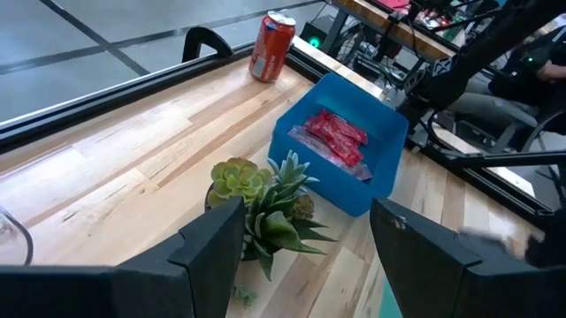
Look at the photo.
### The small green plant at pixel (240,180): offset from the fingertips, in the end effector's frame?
0.055m left, then 0.063m down, then 0.172m forward

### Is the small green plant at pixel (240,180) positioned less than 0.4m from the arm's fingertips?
Yes

